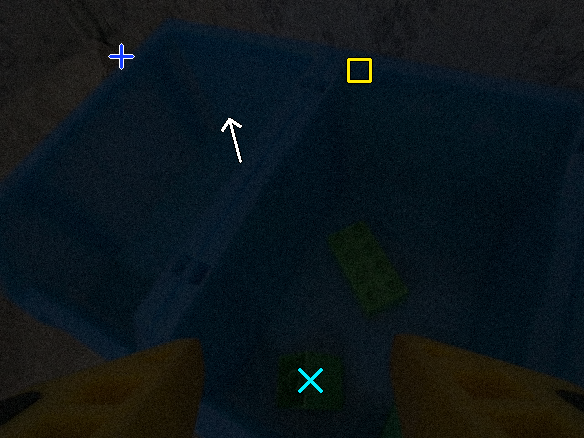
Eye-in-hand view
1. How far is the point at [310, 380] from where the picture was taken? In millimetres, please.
about 210 mm
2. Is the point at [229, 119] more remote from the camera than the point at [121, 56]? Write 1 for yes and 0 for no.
0
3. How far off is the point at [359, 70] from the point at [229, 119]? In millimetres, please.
about 159 mm
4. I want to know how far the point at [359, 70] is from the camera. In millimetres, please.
about 227 mm
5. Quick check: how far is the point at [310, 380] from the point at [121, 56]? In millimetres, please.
about 479 mm
